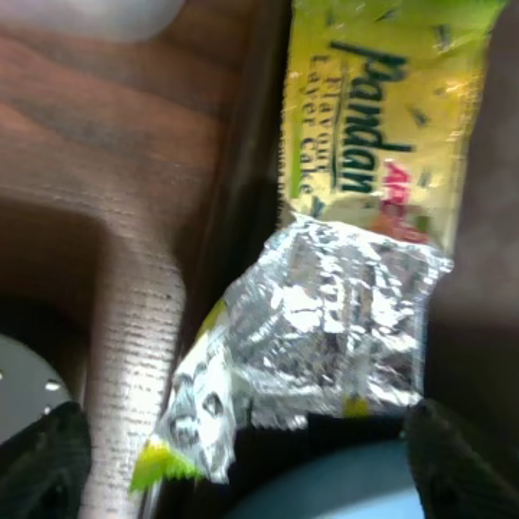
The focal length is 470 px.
If the photo were rotated 180 degrees, which side of the silver foil wrapper at 309,345 would the yellow-green wrapper at 387,55 be on, right or left?
left
Which side of the silver foil wrapper at 309,345, left or right from the camera's view, can a gripper come in from sideways with no risk of bumping the yellow-green wrapper at 387,55?
left
